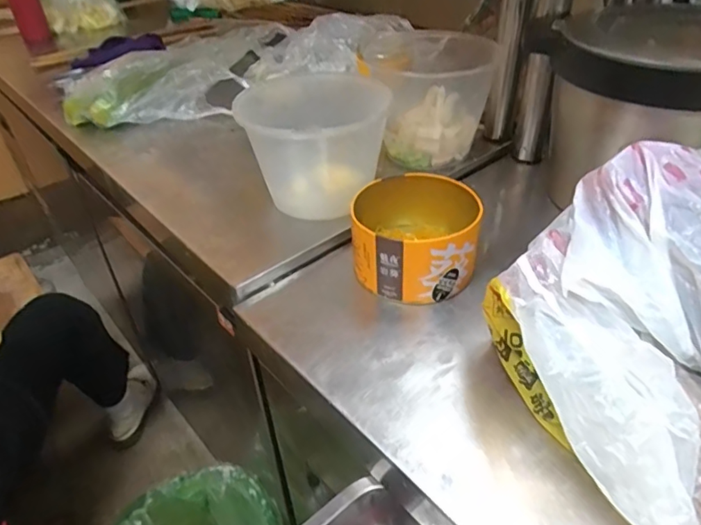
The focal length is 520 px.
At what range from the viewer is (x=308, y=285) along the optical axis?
0.51 metres

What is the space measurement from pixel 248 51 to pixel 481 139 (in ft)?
1.71

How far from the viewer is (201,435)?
127.4 centimetres

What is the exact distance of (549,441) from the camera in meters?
0.36

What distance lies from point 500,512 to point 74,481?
1.21 meters

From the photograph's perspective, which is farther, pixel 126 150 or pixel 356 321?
pixel 126 150

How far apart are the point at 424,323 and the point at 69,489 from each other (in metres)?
1.13

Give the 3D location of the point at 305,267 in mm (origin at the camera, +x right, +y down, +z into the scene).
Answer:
(-46, 5, 527)

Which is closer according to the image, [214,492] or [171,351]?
[214,492]

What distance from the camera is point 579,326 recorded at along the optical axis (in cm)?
30.5

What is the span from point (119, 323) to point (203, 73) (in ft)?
3.70

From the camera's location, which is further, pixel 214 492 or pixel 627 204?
pixel 214 492

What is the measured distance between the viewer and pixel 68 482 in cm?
120.3

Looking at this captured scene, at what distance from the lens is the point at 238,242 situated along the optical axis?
51.8 centimetres

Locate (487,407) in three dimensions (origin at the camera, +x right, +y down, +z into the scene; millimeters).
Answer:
(102, 108, 385)

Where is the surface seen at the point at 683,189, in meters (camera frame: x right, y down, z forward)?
(0.210, -0.046, 0.326)

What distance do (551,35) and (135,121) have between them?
60.4 cm

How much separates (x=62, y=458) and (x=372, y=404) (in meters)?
1.14

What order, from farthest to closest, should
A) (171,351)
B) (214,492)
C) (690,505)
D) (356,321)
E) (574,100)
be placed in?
(171,351) → (214,492) → (574,100) → (356,321) → (690,505)

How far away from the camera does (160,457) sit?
1245 millimetres

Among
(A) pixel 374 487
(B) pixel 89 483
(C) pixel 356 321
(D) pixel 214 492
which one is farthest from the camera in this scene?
(B) pixel 89 483

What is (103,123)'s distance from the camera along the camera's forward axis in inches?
31.18

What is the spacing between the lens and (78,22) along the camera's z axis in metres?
1.33
